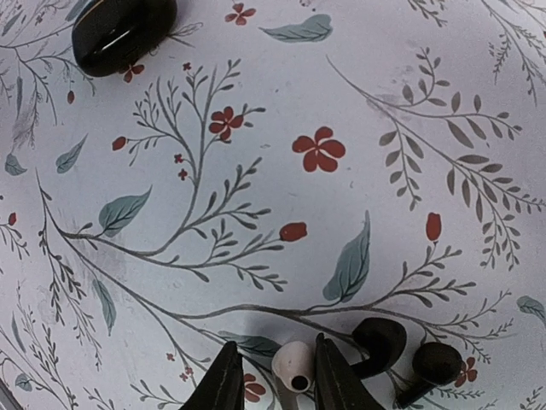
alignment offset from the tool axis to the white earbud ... right 0.5cm / down 0.1cm
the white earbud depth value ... 8.9cm
